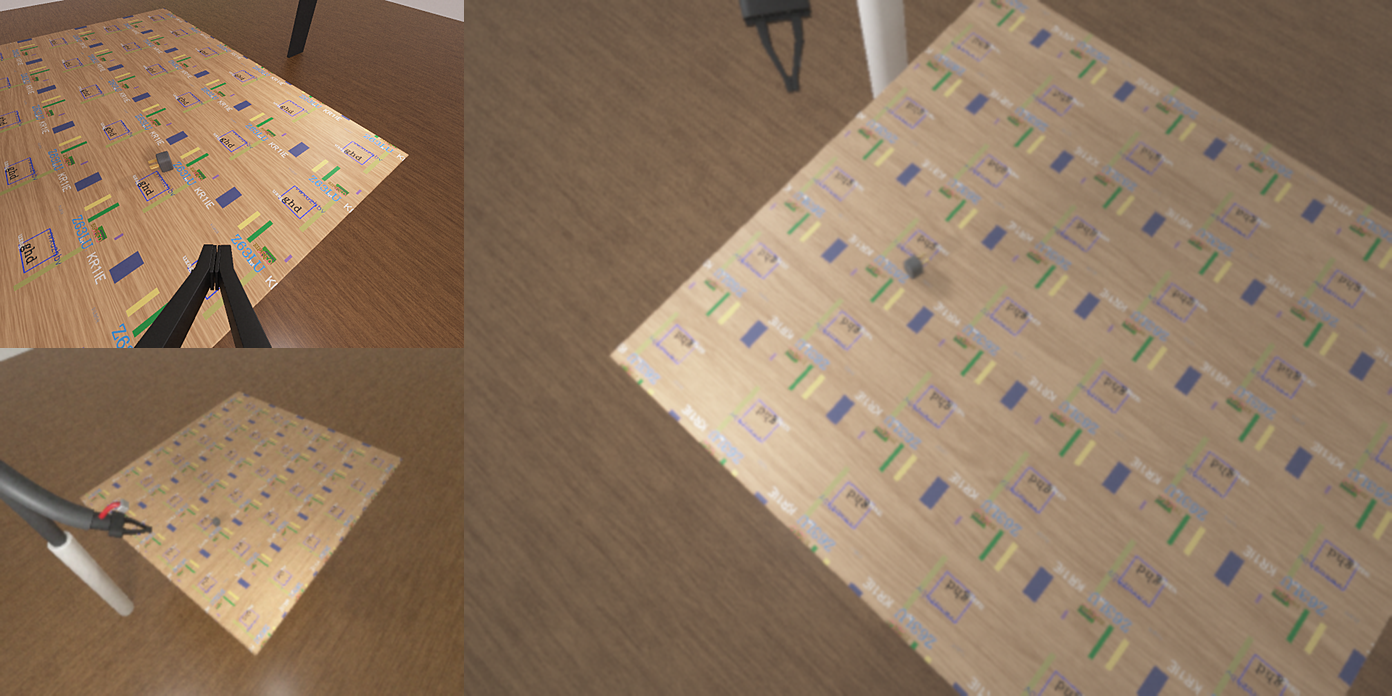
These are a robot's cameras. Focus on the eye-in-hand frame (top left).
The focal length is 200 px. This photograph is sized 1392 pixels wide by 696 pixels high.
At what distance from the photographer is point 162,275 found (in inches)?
11.40

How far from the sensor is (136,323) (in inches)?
10.16

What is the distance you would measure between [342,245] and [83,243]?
110.2cm

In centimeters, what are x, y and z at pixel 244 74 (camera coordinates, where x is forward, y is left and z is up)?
(59.8, -3.7, 29.0)

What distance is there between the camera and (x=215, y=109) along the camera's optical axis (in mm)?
504

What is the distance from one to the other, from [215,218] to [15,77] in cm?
72.1

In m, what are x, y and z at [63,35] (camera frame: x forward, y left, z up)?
(0.739, 0.610, 0.500)

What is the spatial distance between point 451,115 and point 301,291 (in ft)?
6.239

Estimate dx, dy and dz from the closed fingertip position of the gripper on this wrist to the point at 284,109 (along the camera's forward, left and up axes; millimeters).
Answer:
(384, -139, 207)

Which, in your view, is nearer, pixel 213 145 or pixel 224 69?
pixel 213 145

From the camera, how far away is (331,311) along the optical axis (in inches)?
34.48

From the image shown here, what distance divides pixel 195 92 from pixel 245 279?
1.508 feet

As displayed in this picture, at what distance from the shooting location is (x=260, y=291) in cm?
28.0

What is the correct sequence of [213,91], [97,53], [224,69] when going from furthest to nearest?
[97,53], [224,69], [213,91]

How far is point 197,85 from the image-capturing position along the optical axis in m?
0.563

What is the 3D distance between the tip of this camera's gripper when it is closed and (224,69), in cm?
61.2

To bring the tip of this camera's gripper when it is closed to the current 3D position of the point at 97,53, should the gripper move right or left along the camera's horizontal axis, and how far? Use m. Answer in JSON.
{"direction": "left", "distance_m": 0.428}

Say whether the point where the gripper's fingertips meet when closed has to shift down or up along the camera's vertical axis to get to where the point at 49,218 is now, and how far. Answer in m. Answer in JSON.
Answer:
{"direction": "down", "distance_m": 0.026}

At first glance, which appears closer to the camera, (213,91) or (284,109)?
(284,109)

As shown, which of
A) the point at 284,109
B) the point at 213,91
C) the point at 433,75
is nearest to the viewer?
the point at 284,109

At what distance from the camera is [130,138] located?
444mm

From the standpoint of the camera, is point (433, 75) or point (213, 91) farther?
point (433, 75)

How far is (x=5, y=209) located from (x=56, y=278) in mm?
173

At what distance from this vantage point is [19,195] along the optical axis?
361 mm

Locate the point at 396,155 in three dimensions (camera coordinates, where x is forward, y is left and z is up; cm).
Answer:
(42.3, -34.2, 3.8)

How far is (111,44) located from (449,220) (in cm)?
180.5

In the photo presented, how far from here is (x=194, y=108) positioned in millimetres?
505
